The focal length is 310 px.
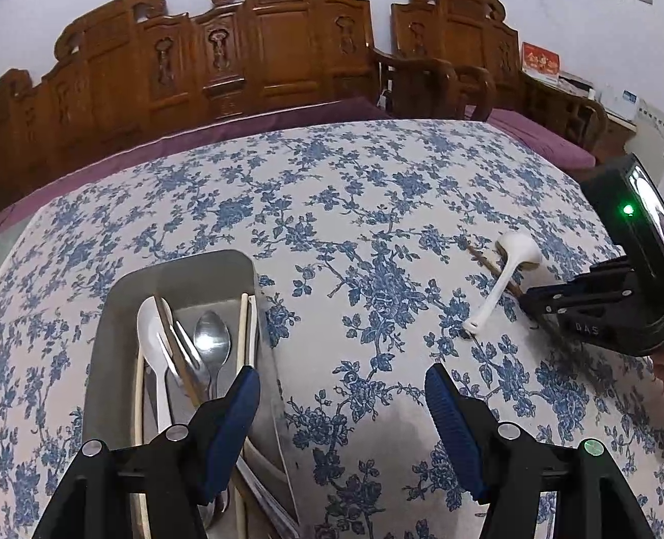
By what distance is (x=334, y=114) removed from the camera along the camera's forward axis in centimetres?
97.3

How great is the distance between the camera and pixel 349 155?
1.516ft

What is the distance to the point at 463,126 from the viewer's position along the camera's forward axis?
23.85 inches

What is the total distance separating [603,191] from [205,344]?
0.269m

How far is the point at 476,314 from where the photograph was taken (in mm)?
237

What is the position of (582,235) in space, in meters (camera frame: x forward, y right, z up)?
(0.324, 0.338, 0.053)

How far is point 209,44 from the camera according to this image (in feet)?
2.903

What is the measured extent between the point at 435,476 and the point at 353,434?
5.9 centimetres

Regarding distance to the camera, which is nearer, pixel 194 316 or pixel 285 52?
pixel 194 316

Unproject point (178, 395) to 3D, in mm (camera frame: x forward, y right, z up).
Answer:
(193, -111, -88)

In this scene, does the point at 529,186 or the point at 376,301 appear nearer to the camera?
the point at 376,301

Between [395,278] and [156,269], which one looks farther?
[395,278]

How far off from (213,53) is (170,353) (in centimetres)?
117.0

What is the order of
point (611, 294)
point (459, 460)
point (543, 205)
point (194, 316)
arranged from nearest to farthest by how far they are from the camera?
1. point (459, 460)
2. point (611, 294)
3. point (194, 316)
4. point (543, 205)

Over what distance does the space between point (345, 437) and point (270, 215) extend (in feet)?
0.830

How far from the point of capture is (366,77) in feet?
3.553

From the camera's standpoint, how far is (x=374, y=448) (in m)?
0.168

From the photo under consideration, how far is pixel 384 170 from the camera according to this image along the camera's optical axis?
0.423m

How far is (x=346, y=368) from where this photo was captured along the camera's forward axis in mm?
210

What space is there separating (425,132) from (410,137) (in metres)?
0.051

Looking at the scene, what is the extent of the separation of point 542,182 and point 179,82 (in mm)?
1193

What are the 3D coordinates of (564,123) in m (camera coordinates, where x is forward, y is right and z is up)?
(0.992, 1.015, 0.675)

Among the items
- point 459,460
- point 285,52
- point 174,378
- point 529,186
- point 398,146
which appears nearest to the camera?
point 459,460
